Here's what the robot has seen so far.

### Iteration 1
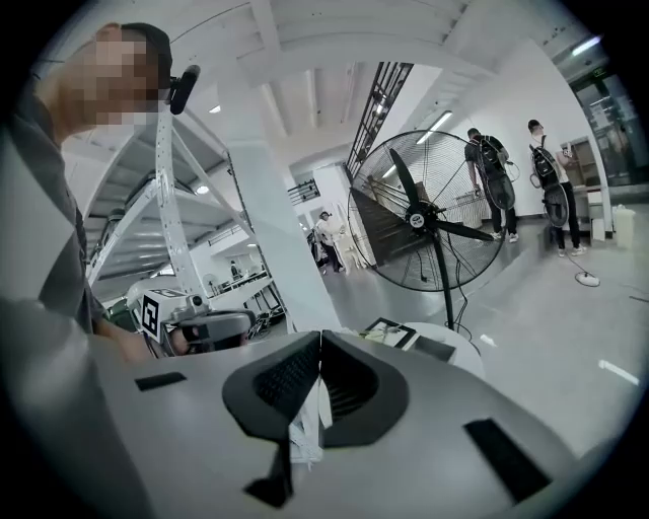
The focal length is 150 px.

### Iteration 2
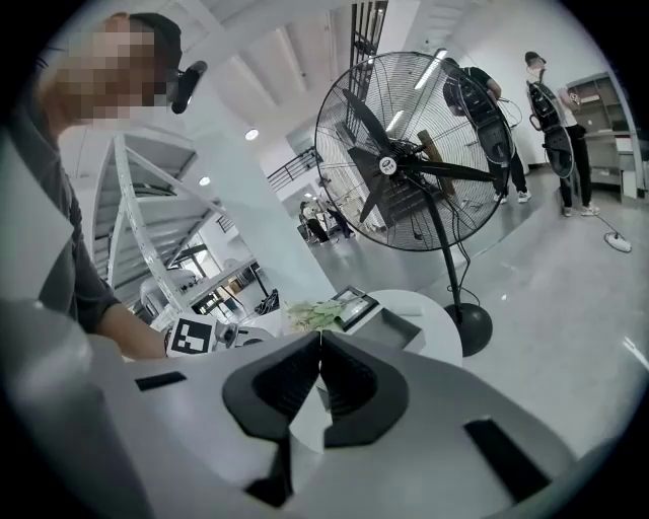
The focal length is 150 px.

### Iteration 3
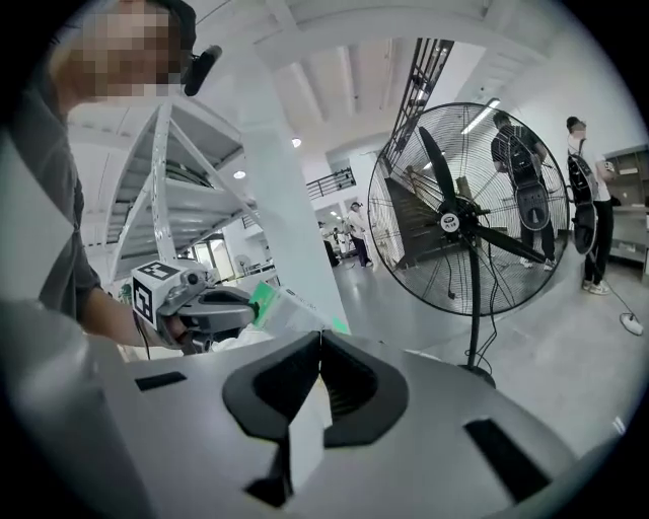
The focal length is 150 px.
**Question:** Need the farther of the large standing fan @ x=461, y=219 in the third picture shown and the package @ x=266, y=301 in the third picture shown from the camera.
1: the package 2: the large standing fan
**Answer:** 2

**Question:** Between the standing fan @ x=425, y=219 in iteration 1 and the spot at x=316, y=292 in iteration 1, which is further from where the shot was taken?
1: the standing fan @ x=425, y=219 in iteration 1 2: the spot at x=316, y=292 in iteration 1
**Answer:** 2

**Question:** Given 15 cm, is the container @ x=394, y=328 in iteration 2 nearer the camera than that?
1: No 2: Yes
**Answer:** 1

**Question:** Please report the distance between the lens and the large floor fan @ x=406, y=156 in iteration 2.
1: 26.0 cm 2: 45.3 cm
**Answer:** 2

